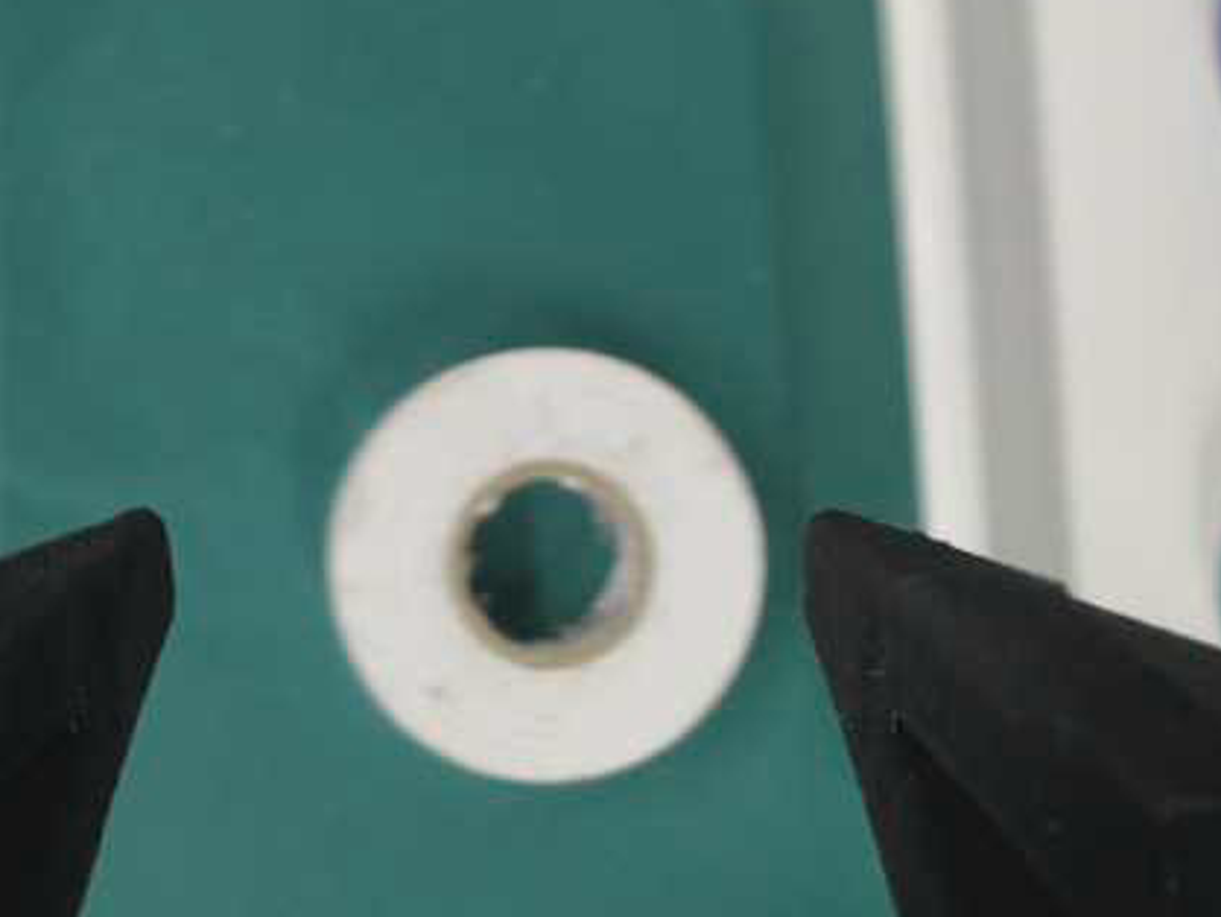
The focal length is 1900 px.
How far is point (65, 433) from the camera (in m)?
0.328
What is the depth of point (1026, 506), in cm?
35.2
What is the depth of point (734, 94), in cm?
34.1
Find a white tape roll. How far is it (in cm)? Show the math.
Position in the image: (544, 562)
Opposite edges: (392, 411), (697, 716)
Span in the image = √((697 - 392)² + (716 - 411)²) = 431 px
Real span ≈ 7.5 cm
Depth = focal length · real span / span in the image = 1900 · 7.5 / 431 = 33.1 cm
